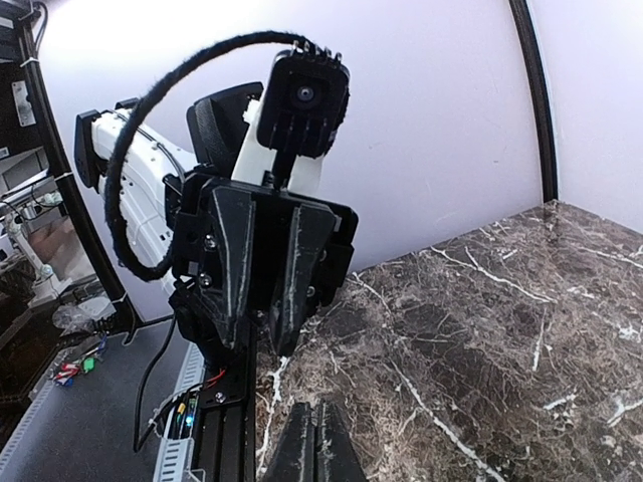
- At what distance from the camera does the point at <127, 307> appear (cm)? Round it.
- 65 cm
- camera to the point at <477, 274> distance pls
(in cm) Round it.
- 51 cm
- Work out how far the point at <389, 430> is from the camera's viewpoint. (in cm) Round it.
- 31 cm
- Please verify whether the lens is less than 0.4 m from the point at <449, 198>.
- nope
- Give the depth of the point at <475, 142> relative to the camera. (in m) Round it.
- 0.65 m
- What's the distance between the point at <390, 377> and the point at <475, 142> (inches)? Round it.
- 21 in
